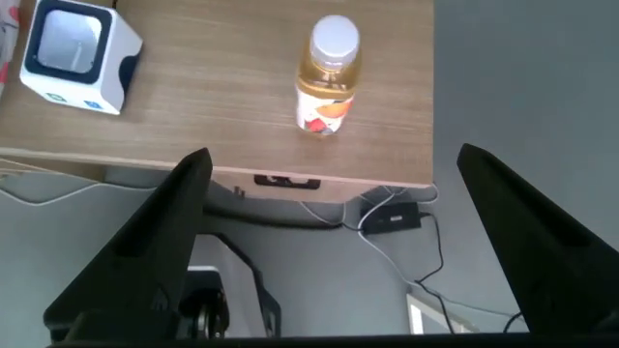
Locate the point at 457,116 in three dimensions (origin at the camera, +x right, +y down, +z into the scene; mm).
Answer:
(598, -223, 1253)

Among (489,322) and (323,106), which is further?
(489,322)

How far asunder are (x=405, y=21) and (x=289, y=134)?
25.1 cm

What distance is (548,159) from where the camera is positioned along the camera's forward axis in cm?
123.1

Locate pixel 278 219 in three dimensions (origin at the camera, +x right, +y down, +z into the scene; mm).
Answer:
(-105, 168, 1116)

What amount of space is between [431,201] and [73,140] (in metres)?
1.091

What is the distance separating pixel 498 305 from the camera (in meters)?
1.115

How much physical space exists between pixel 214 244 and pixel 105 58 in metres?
0.453

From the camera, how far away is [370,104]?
17.45 inches

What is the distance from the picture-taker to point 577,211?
1.200 metres

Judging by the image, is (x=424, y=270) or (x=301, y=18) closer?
(x=301, y=18)

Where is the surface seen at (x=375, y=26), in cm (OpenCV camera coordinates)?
(10.1, -21.8, 47.0)

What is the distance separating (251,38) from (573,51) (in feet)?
5.057

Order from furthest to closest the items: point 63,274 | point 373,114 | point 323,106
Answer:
point 63,274
point 373,114
point 323,106

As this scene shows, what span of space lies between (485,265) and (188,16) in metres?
1.207

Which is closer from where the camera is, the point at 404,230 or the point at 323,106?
the point at 323,106

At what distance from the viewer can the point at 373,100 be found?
44.5 centimetres

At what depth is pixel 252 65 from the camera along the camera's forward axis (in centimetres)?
44.5

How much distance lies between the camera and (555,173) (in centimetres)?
122.0

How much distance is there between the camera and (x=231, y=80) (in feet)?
1.439

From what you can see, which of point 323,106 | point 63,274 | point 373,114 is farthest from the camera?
point 63,274

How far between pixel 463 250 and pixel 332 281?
19.47 inches

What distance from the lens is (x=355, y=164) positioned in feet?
1.395
